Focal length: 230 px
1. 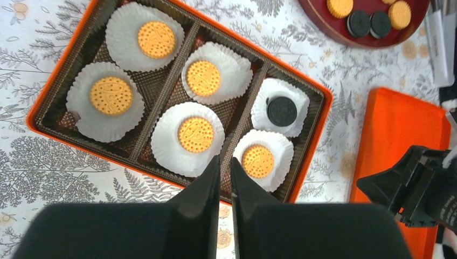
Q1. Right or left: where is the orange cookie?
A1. left

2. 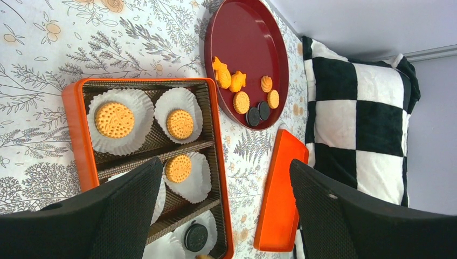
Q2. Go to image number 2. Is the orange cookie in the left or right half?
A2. left

